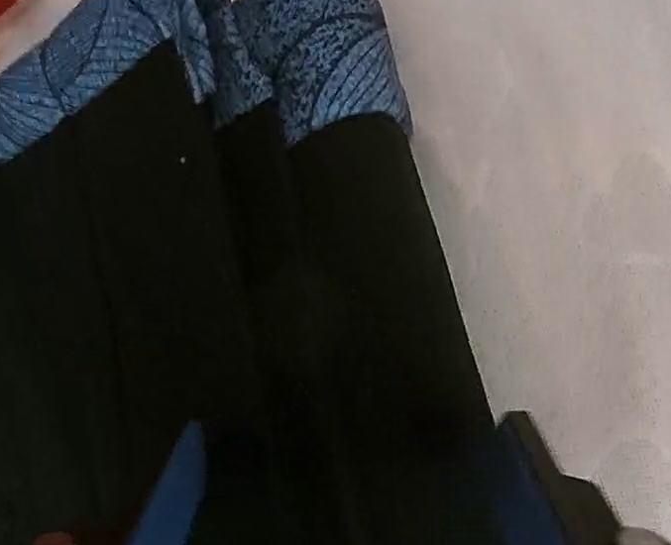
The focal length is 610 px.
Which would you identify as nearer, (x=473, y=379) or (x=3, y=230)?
(x=473, y=379)

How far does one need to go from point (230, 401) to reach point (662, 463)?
10.8 centimetres

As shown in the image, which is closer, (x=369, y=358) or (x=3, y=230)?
(x=369, y=358)

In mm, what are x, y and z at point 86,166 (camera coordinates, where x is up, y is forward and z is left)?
(29, 154, 68)

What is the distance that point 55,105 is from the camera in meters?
0.158

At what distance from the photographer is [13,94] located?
0.166m

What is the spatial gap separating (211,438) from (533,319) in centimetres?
8.5

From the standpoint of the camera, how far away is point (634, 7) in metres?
0.134

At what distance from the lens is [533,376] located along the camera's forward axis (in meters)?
0.151

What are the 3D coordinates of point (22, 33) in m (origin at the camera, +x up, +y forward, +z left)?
(0.125, 0.271, 0.165)

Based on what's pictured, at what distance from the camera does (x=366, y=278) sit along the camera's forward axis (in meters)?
0.133

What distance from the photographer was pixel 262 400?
128 mm

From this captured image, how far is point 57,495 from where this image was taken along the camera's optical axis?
0.547ft

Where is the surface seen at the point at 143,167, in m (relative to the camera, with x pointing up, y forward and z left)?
(0.026, 0.145, 0.048)

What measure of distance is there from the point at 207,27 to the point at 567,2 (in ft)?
0.316

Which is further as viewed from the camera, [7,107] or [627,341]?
[7,107]

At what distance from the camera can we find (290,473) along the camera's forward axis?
126 millimetres

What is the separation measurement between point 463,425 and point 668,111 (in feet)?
0.302

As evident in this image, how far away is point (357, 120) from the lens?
0.450 feet

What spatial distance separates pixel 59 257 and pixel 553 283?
0.442ft
